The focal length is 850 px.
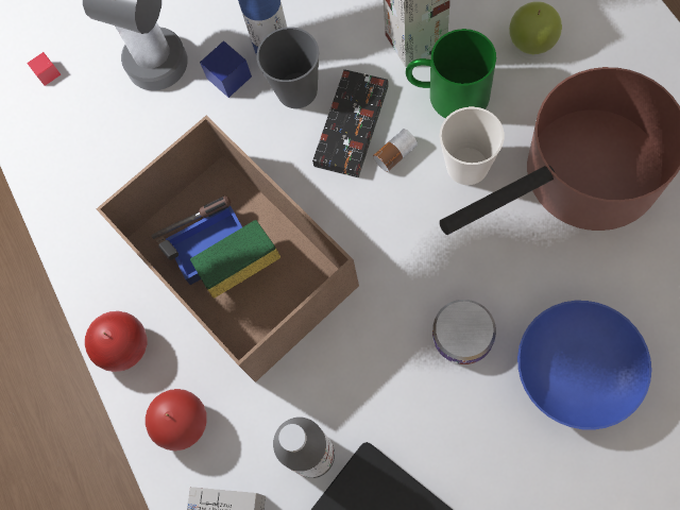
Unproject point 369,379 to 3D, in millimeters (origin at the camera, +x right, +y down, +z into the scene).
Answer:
(40, 172, 1176)

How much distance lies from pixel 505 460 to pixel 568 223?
0.347 meters

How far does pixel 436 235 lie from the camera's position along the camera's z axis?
1.235m

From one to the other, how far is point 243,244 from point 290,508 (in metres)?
0.360

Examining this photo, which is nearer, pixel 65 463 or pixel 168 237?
pixel 168 237

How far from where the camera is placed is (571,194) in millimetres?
1133

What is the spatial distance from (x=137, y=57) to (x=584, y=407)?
825 mm

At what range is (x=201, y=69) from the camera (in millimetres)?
1357

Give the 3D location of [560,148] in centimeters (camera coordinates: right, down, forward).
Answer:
(32.5, -15.7, 125.8)

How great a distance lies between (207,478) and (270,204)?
1.318 feet

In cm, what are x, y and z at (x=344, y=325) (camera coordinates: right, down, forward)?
(0.7, 10.0, 120.4)

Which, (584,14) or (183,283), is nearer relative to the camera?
(183,283)

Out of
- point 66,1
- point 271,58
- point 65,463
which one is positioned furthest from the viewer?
point 65,463

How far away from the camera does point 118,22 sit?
3.905 feet

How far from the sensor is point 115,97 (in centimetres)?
135.4

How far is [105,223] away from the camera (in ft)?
4.217

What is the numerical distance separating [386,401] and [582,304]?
0.296 m

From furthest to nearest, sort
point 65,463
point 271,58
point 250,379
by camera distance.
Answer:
point 65,463 > point 271,58 > point 250,379

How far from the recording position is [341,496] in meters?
1.118

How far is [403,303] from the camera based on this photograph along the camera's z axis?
1207mm

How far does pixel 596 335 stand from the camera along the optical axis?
3.814 ft

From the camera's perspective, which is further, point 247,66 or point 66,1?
point 66,1

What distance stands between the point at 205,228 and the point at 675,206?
0.679 meters
